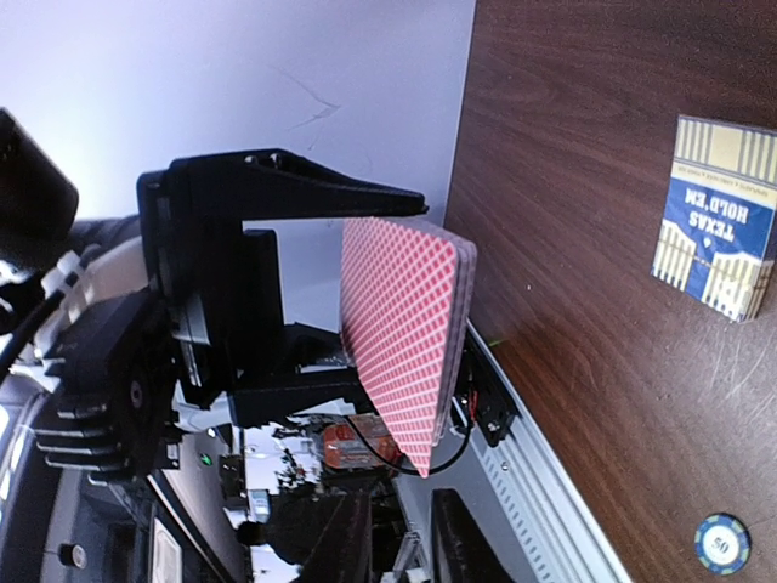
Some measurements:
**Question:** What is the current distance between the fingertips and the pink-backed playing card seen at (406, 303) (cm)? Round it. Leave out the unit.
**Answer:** 5

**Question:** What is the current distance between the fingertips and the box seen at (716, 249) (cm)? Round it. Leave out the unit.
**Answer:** 18

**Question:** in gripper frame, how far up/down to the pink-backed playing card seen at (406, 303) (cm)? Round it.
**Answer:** up by 4

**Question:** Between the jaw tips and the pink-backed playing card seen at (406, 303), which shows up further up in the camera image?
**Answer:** the pink-backed playing card seen at (406, 303)

